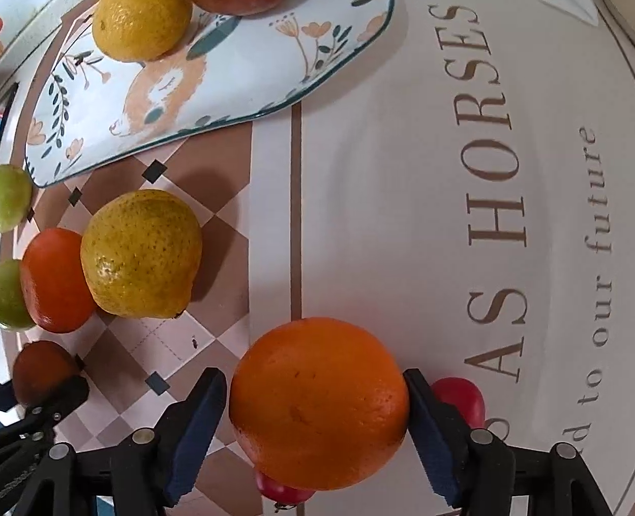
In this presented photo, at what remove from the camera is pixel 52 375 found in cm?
13.0

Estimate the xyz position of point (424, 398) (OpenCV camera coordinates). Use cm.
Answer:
(3.3, 4.2, 8.6)

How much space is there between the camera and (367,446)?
0.259 feet

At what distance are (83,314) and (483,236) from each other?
0.21 meters

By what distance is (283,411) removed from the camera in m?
0.08

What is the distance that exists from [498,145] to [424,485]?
16.5 cm

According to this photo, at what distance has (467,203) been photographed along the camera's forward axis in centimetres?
12.2

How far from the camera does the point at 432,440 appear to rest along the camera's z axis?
7.1 cm

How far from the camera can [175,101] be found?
0.480 ft

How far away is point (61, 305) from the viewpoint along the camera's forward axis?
125mm

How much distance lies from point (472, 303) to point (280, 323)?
0.08 meters

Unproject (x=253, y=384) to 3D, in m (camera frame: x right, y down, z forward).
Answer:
(-0.019, 0.038, 0.088)

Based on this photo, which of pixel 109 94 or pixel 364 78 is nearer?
pixel 364 78

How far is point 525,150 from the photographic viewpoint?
11.6 centimetres

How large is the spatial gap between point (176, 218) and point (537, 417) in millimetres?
182

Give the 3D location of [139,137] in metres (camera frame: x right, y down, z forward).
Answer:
(-0.094, -0.068, 0.141)

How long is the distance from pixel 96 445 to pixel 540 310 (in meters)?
0.30

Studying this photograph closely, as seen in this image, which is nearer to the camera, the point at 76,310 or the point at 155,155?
the point at 76,310

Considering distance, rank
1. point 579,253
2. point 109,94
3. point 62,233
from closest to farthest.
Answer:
point 579,253
point 62,233
point 109,94

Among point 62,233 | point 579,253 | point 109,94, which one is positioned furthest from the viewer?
point 109,94

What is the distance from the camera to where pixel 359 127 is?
13.3 centimetres

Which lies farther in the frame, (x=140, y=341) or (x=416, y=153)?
(x=140, y=341)

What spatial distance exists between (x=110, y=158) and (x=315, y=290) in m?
0.12
